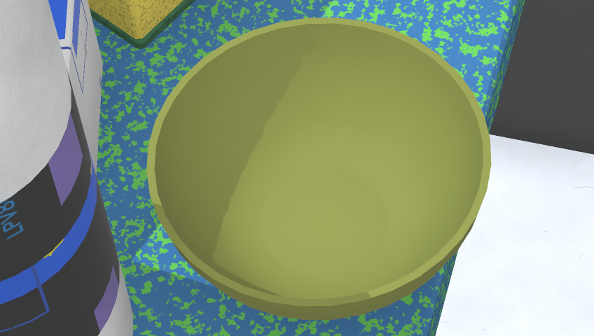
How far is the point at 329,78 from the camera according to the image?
794mm

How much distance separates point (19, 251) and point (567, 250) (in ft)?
3.00

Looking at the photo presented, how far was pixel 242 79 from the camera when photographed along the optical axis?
786mm

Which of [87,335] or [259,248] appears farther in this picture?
[259,248]

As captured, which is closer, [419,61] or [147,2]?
[419,61]

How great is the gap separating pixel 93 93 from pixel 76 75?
0.04 m

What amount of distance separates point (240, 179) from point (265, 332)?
2.65 inches

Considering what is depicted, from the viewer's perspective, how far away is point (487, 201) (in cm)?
153.4

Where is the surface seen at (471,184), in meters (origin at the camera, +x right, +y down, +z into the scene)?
(0.067, 0.006, 0.751)

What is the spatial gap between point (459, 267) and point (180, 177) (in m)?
0.76

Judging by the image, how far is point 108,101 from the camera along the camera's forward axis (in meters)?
0.83

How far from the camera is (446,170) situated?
30.44 inches

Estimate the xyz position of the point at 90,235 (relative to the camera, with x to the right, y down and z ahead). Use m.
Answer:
(-0.072, 0.024, 0.681)

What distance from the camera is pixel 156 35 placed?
2.762ft

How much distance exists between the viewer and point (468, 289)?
1492 millimetres

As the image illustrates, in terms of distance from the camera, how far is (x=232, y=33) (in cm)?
84.2

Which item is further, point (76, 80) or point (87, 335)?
point (76, 80)
